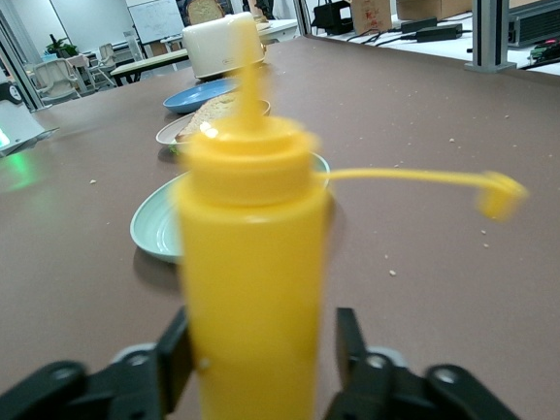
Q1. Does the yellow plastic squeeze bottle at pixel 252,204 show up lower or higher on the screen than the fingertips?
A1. The yellow plastic squeeze bottle at pixel 252,204 is higher in the image.

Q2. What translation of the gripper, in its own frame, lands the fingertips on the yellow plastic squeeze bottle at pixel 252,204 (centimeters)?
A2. 0.1 centimetres left, 6.2 centimetres up and 5.4 centimetres back to reach the yellow plastic squeeze bottle at pixel 252,204.

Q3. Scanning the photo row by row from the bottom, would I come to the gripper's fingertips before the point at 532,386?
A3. No.

